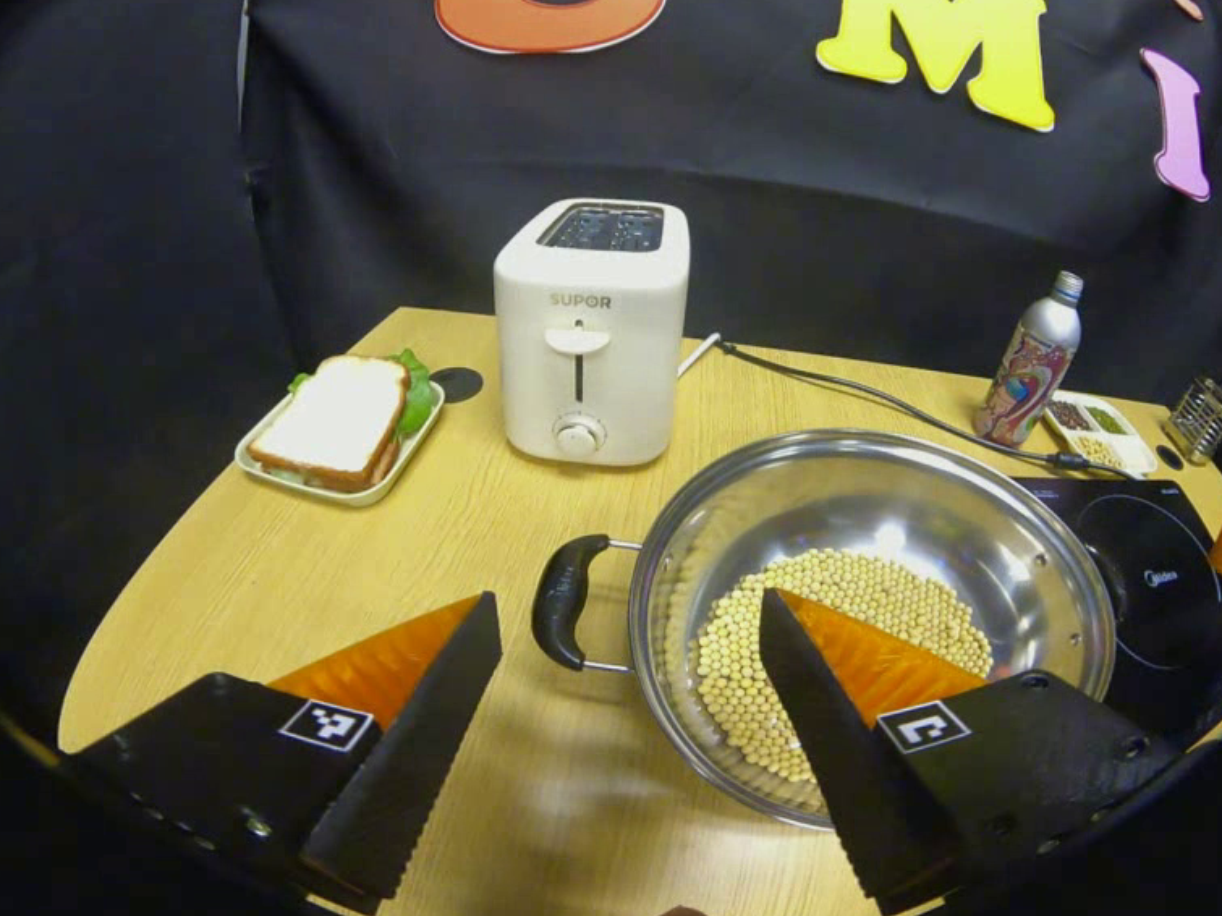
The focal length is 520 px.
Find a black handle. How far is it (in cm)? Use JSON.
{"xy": [564, 578], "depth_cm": 20.5}
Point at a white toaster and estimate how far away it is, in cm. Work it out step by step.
Location: (593, 267)
Edge pixels: (497, 324), (681, 337)
Size in pixels = √((681 − 497)² + (337 − 324)²) = 184 px
True size ≈ 11.3 cm
Depth = focal length × true size / size in pixels = 520 × 11.3 / 184 = 31.9 cm
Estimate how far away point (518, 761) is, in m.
0.18
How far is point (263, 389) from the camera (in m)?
0.58
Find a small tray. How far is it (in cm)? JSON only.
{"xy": [284, 478], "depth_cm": 29.5}
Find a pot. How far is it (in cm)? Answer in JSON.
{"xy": [881, 494], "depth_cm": 29.2}
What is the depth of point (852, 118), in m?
0.51
